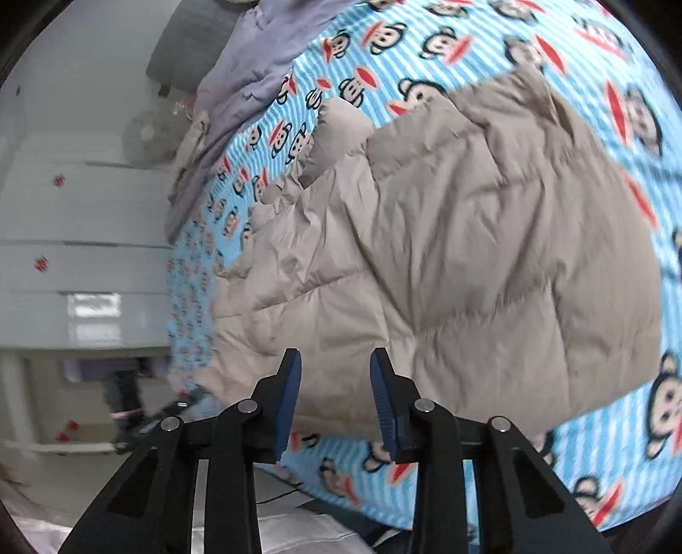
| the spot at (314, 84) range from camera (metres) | 0.36 |
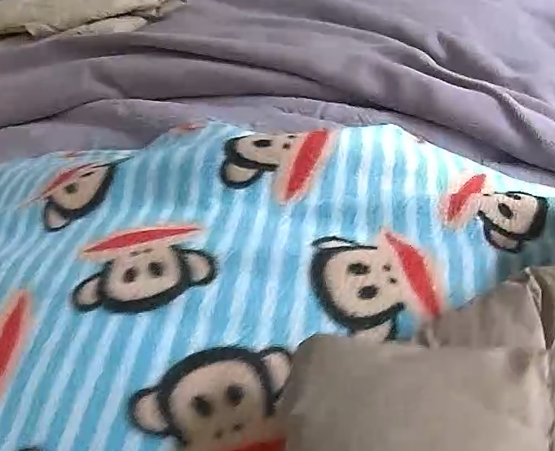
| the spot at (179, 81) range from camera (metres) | 0.46 |
